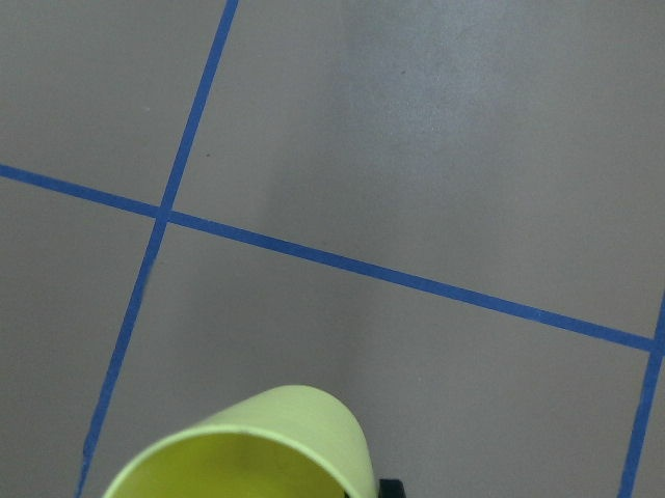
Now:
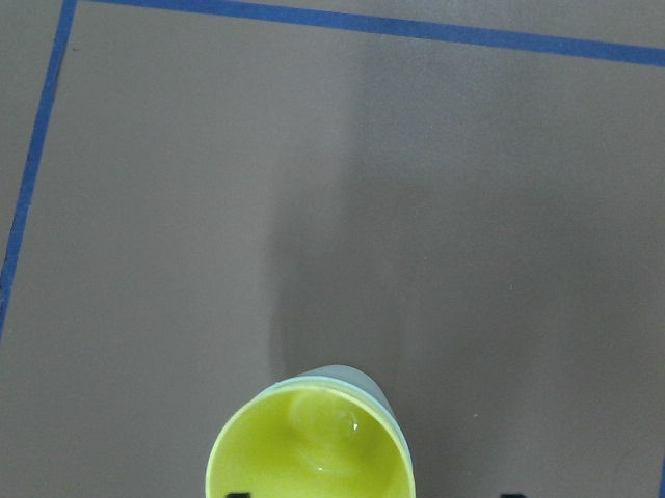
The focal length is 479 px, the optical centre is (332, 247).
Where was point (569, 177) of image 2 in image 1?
[537, 410]
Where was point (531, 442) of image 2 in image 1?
out of view
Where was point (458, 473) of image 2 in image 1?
out of view
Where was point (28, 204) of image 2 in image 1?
[113, 386]
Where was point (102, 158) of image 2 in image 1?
[178, 355]
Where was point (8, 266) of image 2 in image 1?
[92, 435]
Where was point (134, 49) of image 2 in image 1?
[211, 269]
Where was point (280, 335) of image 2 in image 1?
out of view
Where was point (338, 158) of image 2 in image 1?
[367, 376]
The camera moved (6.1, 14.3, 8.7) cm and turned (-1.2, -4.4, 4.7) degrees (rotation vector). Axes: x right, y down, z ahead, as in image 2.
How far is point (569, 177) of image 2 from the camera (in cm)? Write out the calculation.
In image 1: (537, 410)
Lens distortion: small
Without the rotation = (537, 410) rotated by (1.2, 4.4, -4.7) degrees = (593, 385)
Disparity in y = 385 - 177 = 208 px
Pixels from centre = 385 - 247 = 138 px
Depth = (focal length · move down - pixels from centre · move ahead) / disparity = (479 · 14.3 - 138 · 8.7) / 208 = (6849.7 - 1200.6) / 208 = 5649.1 / 208 = 27.2 cm
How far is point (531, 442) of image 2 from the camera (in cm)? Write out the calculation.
In image 1: out of view, so can't triangulate
Depth by eye ≈ 26.5 cm
